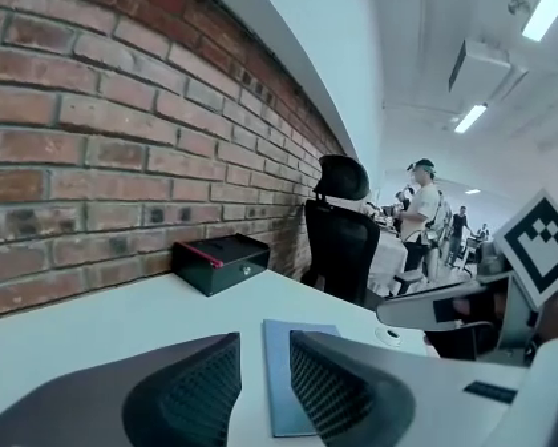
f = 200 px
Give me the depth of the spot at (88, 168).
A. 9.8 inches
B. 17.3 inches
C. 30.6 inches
A
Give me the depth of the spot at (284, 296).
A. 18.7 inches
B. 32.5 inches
A
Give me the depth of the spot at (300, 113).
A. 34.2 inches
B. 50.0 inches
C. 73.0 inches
A
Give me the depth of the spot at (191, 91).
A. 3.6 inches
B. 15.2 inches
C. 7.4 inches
B
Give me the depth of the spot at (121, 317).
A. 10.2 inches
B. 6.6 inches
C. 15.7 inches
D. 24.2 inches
A
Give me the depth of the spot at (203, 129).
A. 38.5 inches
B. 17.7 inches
B
